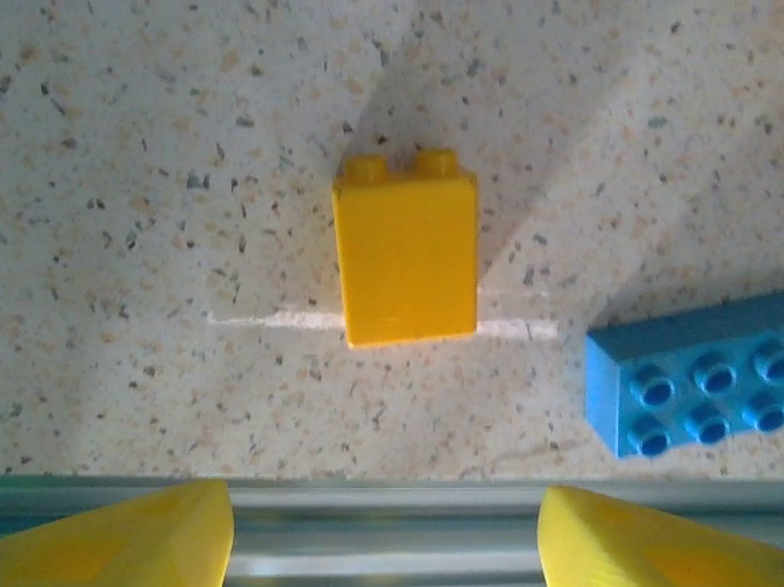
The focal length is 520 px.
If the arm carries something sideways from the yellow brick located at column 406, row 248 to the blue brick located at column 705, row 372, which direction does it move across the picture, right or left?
right

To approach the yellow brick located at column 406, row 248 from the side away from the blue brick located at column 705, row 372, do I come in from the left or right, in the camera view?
left

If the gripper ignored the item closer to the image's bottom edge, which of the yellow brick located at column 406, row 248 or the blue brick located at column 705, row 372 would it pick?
the yellow brick

